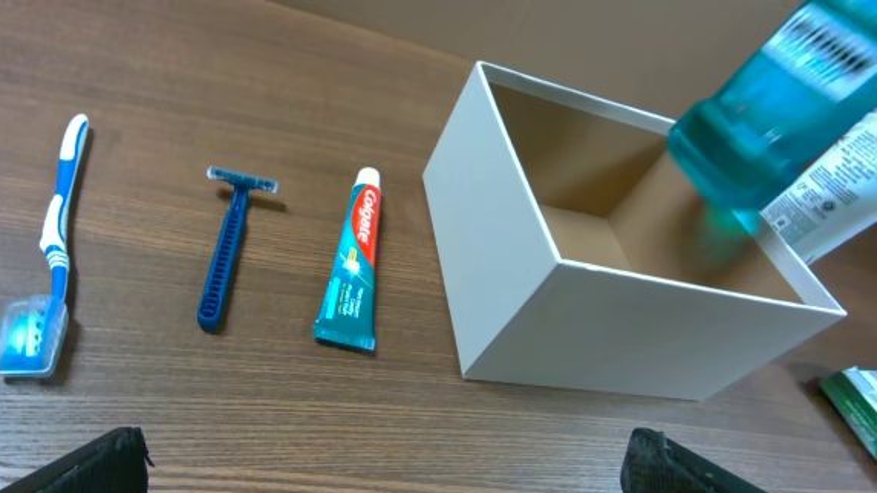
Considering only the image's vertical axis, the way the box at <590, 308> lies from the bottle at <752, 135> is down.
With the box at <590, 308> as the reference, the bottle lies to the right in the picture.
